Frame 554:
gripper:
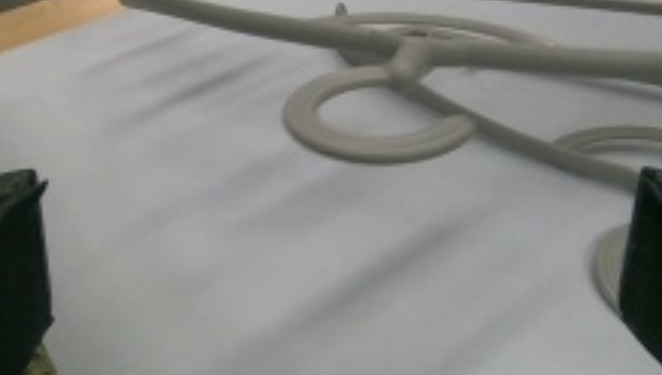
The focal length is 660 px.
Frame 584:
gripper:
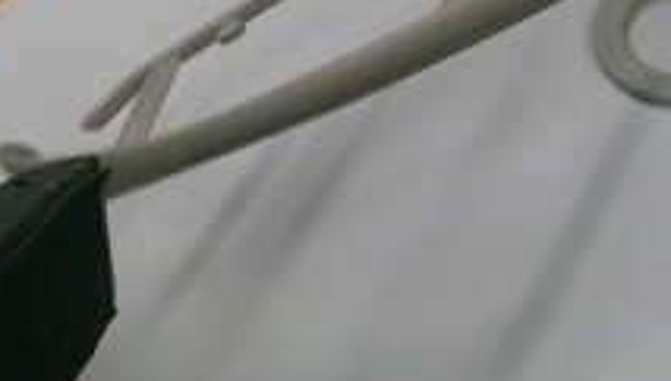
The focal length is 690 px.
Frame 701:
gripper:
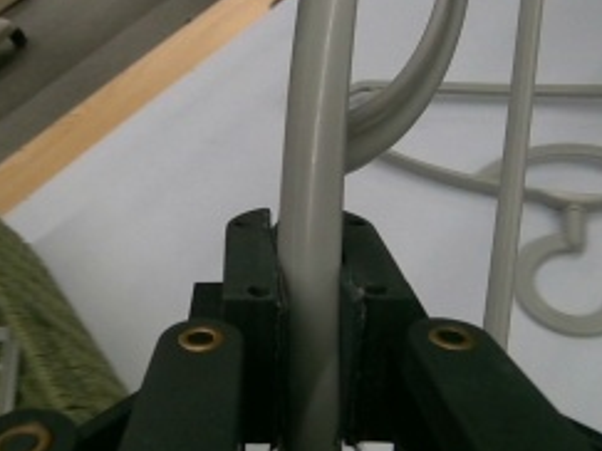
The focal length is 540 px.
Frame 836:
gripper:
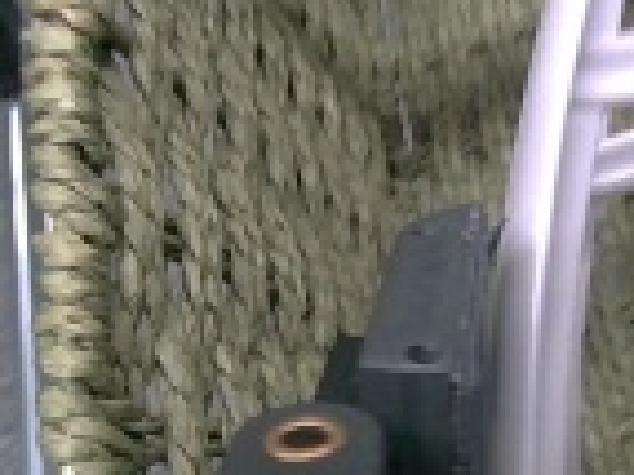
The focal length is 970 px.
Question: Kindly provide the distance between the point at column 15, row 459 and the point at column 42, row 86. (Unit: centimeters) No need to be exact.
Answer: about 93 centimetres

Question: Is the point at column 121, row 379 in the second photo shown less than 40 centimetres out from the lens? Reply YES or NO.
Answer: YES

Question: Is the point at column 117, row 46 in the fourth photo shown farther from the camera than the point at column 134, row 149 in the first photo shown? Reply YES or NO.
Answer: NO

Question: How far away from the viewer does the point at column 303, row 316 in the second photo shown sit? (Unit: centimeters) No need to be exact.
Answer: about 25 centimetres

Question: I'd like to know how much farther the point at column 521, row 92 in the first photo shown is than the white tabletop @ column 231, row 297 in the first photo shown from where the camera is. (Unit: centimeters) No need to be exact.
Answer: about 12 centimetres

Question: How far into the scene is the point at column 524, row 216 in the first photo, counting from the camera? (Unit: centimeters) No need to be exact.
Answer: about 33 centimetres

